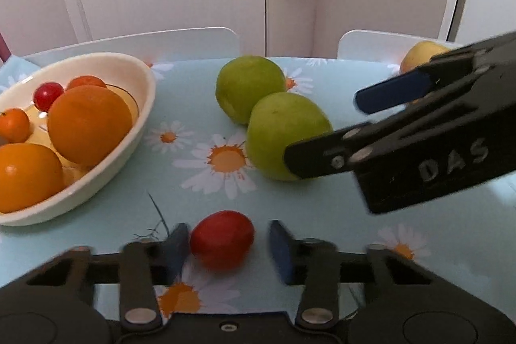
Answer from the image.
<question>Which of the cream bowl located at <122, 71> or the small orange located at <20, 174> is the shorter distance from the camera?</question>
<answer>The small orange.</answer>
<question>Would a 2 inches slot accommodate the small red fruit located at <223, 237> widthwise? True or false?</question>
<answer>True.</answer>
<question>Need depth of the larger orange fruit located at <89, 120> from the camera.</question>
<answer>17.4 centimeters.</answer>
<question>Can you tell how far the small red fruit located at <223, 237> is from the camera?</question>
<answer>14.3 centimeters.</answer>
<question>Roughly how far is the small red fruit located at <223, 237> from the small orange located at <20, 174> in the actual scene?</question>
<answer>12.5 centimeters.</answer>
